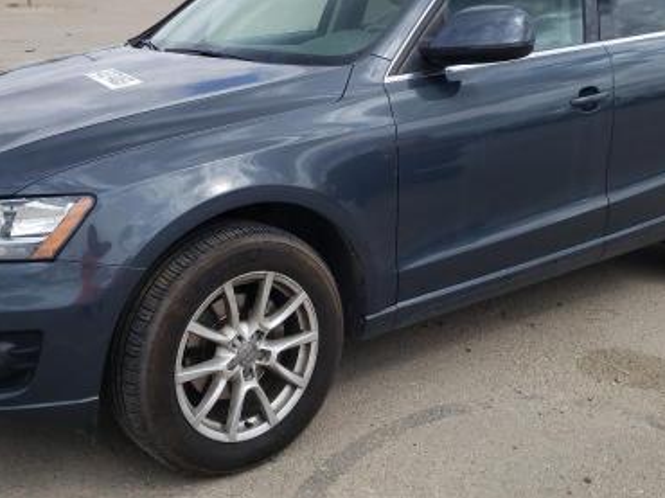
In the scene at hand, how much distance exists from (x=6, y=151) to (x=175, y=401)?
2.86 ft

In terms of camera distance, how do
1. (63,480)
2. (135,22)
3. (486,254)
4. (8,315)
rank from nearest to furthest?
(8,315), (63,480), (486,254), (135,22)

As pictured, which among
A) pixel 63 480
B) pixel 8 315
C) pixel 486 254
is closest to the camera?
pixel 8 315

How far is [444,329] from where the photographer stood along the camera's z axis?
4274 millimetres

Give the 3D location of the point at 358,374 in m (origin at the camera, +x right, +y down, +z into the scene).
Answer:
(0.10, 0.49, 3.83)

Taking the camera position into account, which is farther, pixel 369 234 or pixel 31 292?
pixel 369 234

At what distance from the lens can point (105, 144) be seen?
9.13 feet

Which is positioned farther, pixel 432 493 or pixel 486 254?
pixel 486 254

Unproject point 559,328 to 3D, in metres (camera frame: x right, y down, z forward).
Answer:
(1.00, 0.35, 4.31)

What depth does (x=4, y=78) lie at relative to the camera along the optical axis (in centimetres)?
376

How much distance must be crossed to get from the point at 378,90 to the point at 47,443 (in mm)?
1614

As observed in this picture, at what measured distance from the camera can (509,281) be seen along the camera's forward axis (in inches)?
149

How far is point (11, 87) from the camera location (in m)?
3.53

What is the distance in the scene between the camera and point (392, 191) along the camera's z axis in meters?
3.24

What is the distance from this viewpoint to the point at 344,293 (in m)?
3.33

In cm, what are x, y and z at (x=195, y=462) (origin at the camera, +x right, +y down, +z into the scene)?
(-42, 65, 295)

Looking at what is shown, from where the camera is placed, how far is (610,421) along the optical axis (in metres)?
3.47

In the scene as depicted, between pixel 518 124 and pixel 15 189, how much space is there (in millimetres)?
1824

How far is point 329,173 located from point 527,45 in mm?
850

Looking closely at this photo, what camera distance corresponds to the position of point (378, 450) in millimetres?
3260

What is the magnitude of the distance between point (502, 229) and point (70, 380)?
1718mm

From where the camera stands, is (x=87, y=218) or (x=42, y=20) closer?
(x=87, y=218)

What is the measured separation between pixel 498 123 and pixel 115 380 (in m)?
1.63
